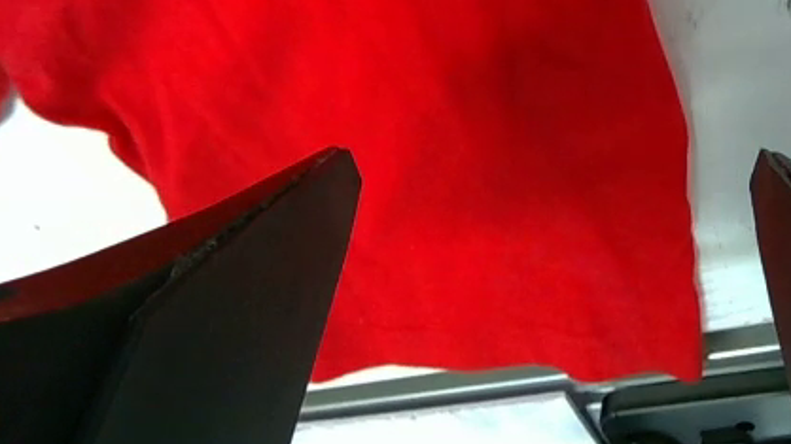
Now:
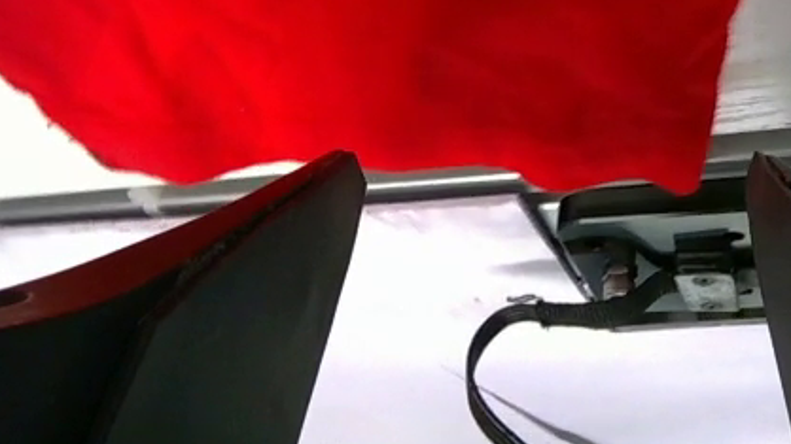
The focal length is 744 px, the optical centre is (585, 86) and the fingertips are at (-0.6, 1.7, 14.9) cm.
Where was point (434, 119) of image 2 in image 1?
[493, 322]
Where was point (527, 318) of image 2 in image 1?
out of view
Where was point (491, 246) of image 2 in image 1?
out of view
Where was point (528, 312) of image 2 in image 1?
out of view
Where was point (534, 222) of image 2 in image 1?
[583, 420]
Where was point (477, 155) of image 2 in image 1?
[528, 353]
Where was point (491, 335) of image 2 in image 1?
out of view
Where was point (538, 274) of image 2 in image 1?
out of view
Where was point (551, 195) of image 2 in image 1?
[593, 393]
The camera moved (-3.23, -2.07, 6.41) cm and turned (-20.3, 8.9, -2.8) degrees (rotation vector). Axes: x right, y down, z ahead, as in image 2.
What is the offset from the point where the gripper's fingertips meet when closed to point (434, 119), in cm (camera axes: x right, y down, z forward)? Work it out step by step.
In image 1: (493, 322)
Lens distortion: small
Without the rotation = (493, 322) rotated by (20.3, -8.9, 2.8) degrees = (373, 46)
Parallax in y = 46 - 119 = -73 px
Pixels from centre = 46 - 86 = -40 px
Depth = (focal length * move down - pixels from centre * move ahead) / parallax = (744 * (-2.07) - (-40) * 6.41) / (-73) = (-1540.08 - (-256.4)) / (-73) = -1283.68 / (-73) = 17.6 cm
Right of the camera = (x - centre x) * depth / focal length = (434 - 585) * 17.6 / 744 = -3.6 cm
Down from the camera = (y - centre y) * depth / focal length = (119 - 86) * 17.6 / 744 = 0.8 cm
From the fingertips = (right, down, depth) - fingertips = (-3.6, 0.8, 17.6) - (-0.6, 1.7, 14.9) = (-3.0, -0.9, 2.7) cm
Between the fingers? no
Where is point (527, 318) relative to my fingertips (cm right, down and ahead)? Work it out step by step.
In image 1: out of view, so can't triangulate
Depth ≈ 21.4 cm
Right of the camera = (x - centre x) * depth / focal length = (527 - 585) * 21.4 / 744 = -1.7 cm
Down from the camera = (y - centre y) * depth / focal length = (318 - 86) * 21.4 / 744 = 6.7 cm
From the fingertips = (right, down, depth) - fingertips = (-1.7, 6.7, 21.4) - (-0.6, 1.7, 14.9) = (-1.1, 5.0, 6.5) cm
Between the fingers? no
